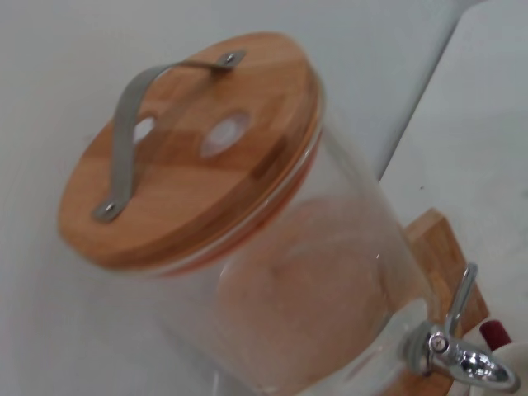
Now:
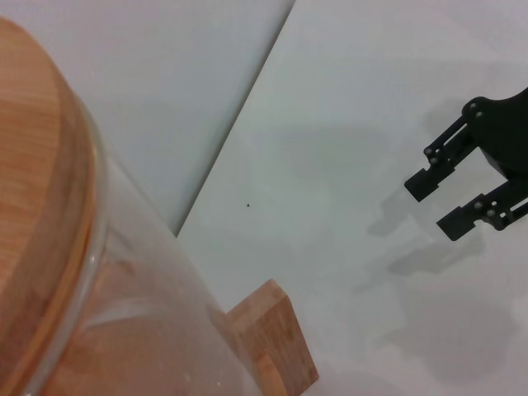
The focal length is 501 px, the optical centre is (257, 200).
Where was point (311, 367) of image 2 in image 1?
[479, 298]
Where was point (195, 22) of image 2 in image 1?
[368, 48]
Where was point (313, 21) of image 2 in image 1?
[475, 33]
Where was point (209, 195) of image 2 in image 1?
[386, 184]
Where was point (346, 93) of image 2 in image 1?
[509, 88]
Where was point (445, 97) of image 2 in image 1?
out of view
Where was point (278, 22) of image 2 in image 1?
[443, 40]
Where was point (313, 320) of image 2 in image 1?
[484, 272]
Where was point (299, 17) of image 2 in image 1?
[462, 32]
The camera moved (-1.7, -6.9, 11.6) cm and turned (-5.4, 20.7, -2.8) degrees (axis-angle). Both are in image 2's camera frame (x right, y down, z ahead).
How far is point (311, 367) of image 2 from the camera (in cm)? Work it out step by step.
Match in image 1: (479, 298)
Lens distortion: small
With the camera's turn undone = (479, 298) rotated by (5.4, -20.7, 2.8) degrees = (280, 249)
Disparity in y = 249 − 367 = -118 px
Pixels from centre = 249 − 200 = 49 px
Depth = (focal length × move down − pixels from centre × move ahead) ÷ disparity = (501 × (-6.9) − 49 × 11.6) ÷ (-118) = (-3456.9 − 568.4) ÷ (-118) = -4025.3 ÷ (-118) = 34.1 cm
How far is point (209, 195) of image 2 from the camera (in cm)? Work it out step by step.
Match in image 1: (386, 184)
Lens distortion: small
With the camera's turn undone = (386, 184) rotated by (5.4, -20.7, 2.8) degrees = (204, 139)
Disparity in y = 139 − 195 = -56 px
Pixels from centre = 139 − 200 = -61 px
Depth = (focal length × move down − pixels from centre × move ahead) ÷ disparity = (501 × (-6.9) − (-61) × 11.6) ÷ (-56) = (-3456.9 − (-707.6)) ÷ (-56) = -2749.3 ÷ (-56) = 49.1 cm
